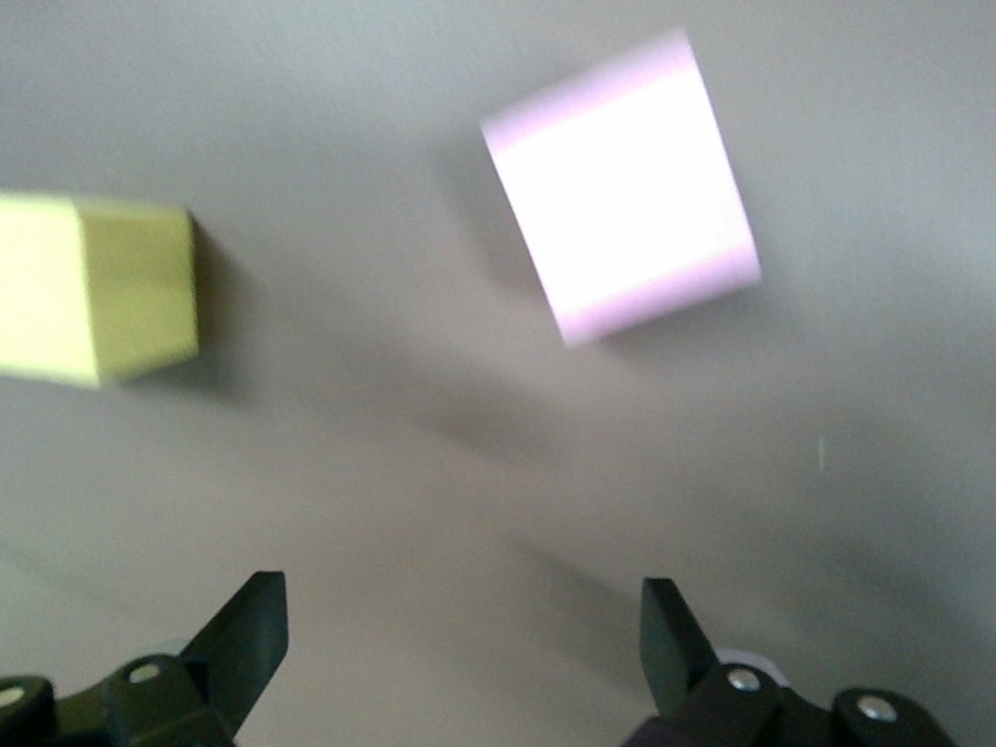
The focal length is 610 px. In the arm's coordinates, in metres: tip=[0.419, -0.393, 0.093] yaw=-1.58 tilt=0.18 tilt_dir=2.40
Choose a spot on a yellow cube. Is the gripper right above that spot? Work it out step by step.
Yellow cube: pixel (98, 307)
Spot straight below the gripper: (507, 473)
Gap right in the image: about -0.135 m
Gap up in the image: about 0.078 m
Image right, in the arm's axes = (cos(yaw), sin(yaw)) = (cos(-1.58), sin(-1.58)) = (-0.009, -1.000)
Image up, in the arm's axes = (-sin(yaw), cos(yaw)) = (1.000, -0.009)
Move = gap right * image right + gap up * image up = -0.135 * (-0.009, -1.000) + 0.078 * (1.000, -0.009) = (0.079, 0.134) m
Goal = tip + move = (0.419, -0.393) + (0.079, 0.134) = (0.498, -0.259) m
Length of the move = sqrt(0.079^2 + 0.134^2) = 0.156 m
Lined up (within 0.02 m)? 0.156 >= 0.02, so no
